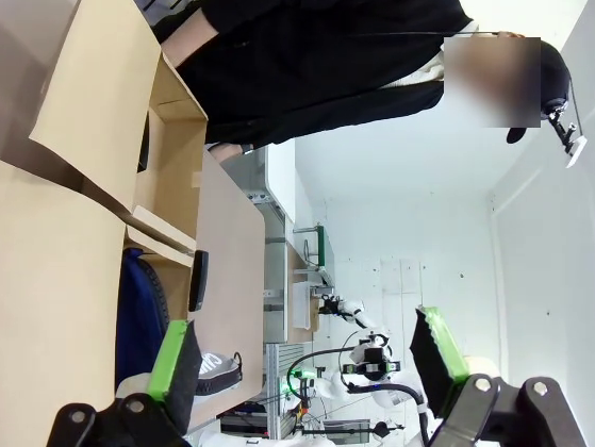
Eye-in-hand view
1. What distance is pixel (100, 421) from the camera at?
0.3 feet
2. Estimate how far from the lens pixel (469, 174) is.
10.0 feet
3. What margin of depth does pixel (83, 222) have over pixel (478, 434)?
0.8 feet
